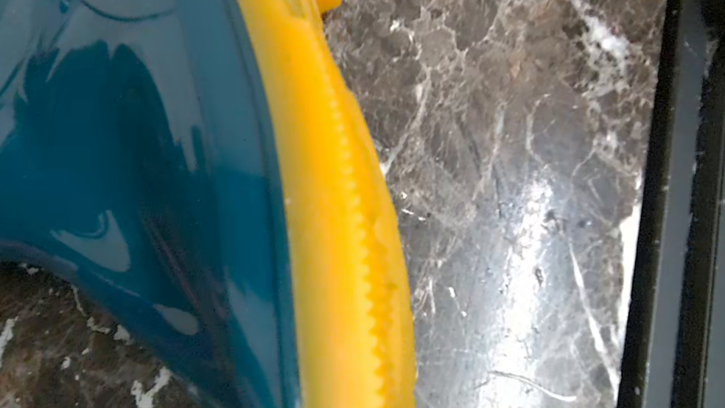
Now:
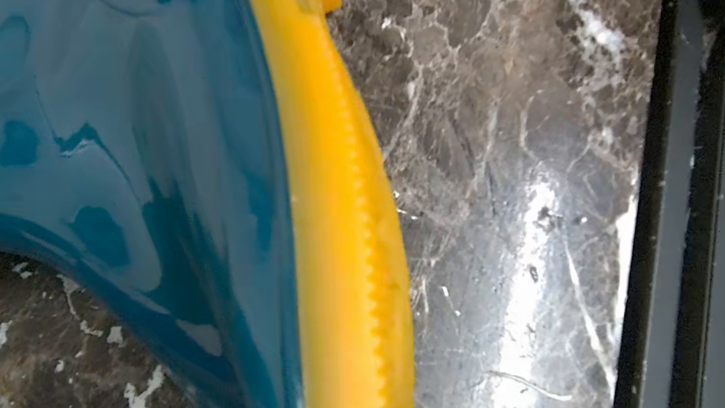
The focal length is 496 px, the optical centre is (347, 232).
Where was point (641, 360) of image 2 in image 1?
[644, 362]
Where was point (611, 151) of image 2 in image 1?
[616, 156]
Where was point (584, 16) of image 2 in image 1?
[590, 22]
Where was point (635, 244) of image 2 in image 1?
[638, 248]
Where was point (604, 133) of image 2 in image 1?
[608, 138]
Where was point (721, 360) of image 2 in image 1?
[722, 362]
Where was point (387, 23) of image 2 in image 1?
[396, 25]
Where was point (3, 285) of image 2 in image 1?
[9, 280]
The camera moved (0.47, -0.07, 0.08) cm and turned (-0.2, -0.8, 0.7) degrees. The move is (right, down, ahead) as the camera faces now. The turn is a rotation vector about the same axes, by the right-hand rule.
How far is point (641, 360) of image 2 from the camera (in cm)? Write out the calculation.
Match in image 1: (644, 362)
Lens distortion: small, but non-square pixels can throw off triangulation
Depth ≈ 15.2 cm
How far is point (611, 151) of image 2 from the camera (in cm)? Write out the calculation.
Match in image 1: (616, 156)
Lens distortion: small
Without the rotation = (616, 156) rotated by (0.2, 0.8, -0.7) degrees = (624, 150)
Parallax in x = 624 - 611 = 13 px
Pixels from centre = 624 - 347 = 277 px
Depth = (focal length * move right - pixels from centre * move ahead) / parallax = (496 * 0.47 - 277 * 0.08) / 13 = (233.12 - 22.16) / 13 = 210.96 / 13 = 16.2 cm
